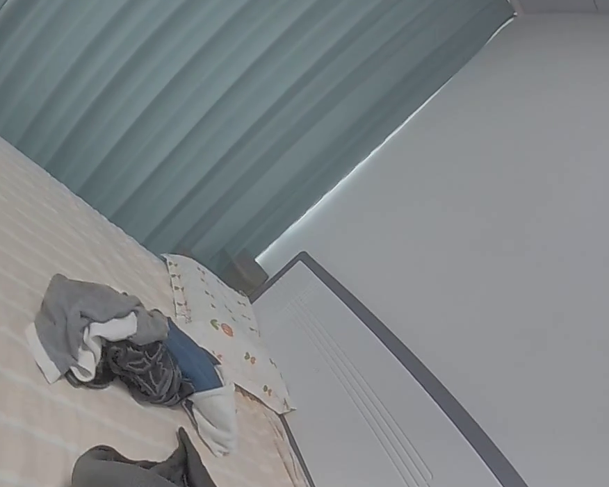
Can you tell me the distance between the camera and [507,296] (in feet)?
3.298

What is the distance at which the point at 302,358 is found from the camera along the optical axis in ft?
4.012

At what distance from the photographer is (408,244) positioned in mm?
1383

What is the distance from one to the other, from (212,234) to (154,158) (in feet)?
1.590

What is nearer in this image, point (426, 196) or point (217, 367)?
point (217, 367)

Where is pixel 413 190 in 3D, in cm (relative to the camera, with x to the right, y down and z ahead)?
(45.7, -22.9, 159.6)

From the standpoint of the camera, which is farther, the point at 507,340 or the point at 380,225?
the point at 380,225

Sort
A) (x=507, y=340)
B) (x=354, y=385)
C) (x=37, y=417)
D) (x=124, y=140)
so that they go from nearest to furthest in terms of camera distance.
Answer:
1. (x=37, y=417)
2. (x=507, y=340)
3. (x=354, y=385)
4. (x=124, y=140)

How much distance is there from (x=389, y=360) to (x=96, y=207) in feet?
4.646

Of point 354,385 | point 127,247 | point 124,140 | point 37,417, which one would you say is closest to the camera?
point 37,417

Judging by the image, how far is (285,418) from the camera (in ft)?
3.494

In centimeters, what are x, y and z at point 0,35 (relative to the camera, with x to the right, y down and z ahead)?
(-116.8, -100.3, 113.5)

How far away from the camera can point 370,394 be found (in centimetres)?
98.6

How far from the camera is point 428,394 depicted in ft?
2.952

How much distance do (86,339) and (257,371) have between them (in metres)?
0.668

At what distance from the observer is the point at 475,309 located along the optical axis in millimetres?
1033

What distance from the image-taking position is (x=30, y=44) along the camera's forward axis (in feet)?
3.966

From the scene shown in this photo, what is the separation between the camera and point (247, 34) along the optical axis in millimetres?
1597

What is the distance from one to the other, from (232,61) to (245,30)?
0.519ft

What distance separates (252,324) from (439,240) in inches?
29.33

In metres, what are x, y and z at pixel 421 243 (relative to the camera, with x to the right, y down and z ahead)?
(0.419, -0.010, 1.351)

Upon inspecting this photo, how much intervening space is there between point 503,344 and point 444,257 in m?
0.394
